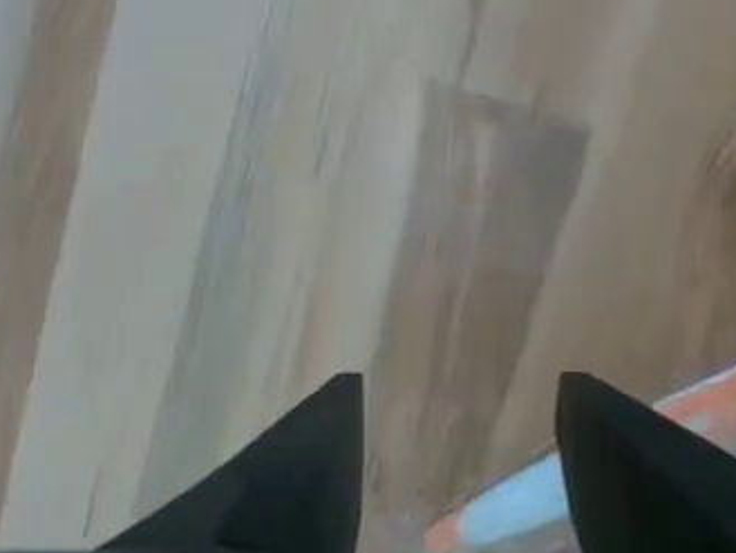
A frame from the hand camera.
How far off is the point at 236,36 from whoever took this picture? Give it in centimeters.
18.5 cm
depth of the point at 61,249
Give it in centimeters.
20.8 cm
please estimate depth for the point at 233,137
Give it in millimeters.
187 mm
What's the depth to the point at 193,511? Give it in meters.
0.065 m
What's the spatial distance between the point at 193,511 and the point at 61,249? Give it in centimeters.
16.2 cm
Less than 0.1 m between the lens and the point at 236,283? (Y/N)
N
